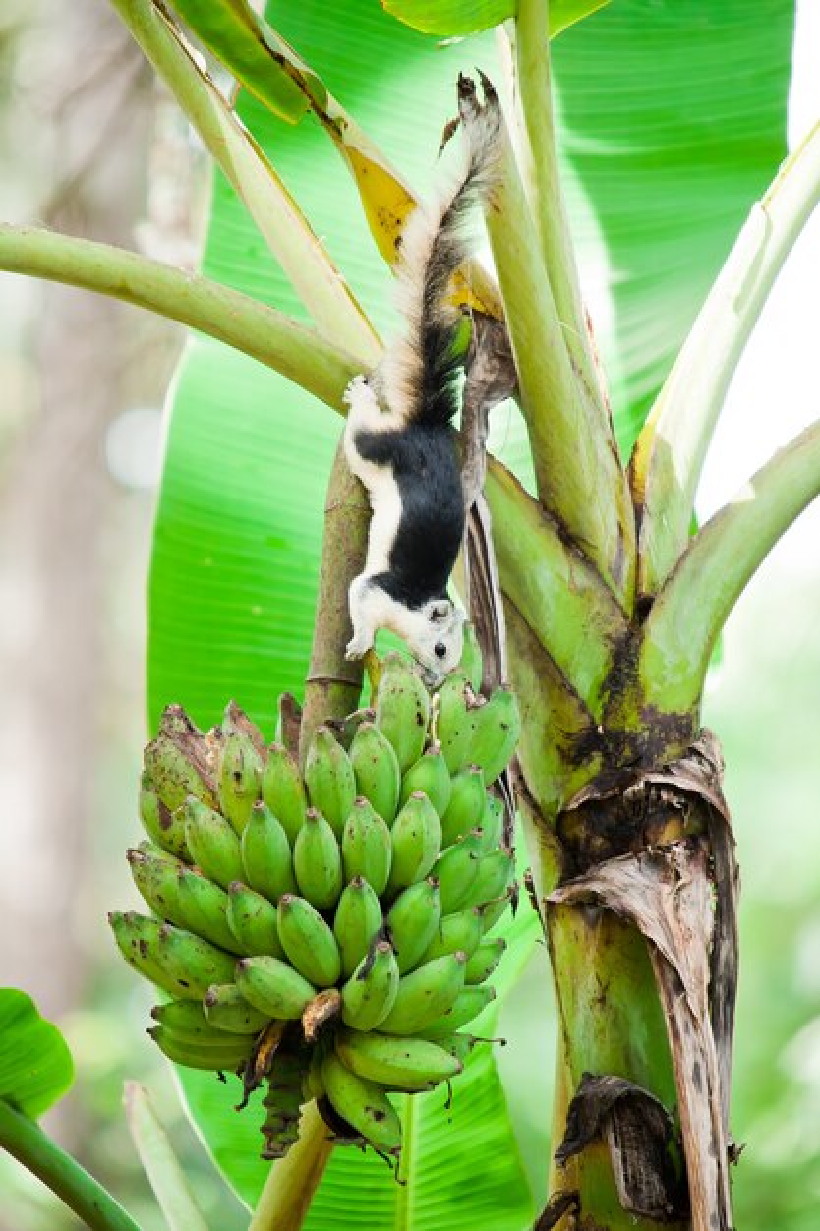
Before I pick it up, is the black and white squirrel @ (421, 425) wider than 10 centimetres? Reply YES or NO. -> NO
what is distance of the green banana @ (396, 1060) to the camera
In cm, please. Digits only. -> 145.7
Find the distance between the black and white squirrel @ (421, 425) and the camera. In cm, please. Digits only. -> 158.0
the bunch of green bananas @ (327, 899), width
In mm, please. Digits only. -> 246
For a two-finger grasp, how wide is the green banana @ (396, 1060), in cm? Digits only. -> 3.3
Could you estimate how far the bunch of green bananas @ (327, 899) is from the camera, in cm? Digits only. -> 148.7
